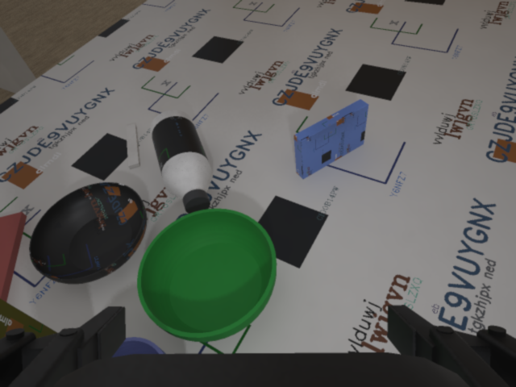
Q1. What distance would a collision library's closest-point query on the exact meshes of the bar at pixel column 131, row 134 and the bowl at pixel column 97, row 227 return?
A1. 5.6 cm

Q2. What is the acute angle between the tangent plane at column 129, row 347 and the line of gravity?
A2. 0°

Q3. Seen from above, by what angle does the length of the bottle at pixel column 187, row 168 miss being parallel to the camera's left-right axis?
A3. 70°

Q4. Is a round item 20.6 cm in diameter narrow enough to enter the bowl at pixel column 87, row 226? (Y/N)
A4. N

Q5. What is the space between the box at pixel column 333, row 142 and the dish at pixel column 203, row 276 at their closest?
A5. 10.4 cm

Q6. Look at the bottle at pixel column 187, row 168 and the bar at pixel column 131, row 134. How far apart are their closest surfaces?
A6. 3.4 cm

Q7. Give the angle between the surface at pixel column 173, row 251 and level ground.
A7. 62°

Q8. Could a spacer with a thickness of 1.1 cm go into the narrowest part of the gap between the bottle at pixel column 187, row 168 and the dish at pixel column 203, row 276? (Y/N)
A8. Y

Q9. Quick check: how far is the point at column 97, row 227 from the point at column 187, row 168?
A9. 14.2 cm

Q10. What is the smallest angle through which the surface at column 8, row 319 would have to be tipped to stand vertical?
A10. 0°

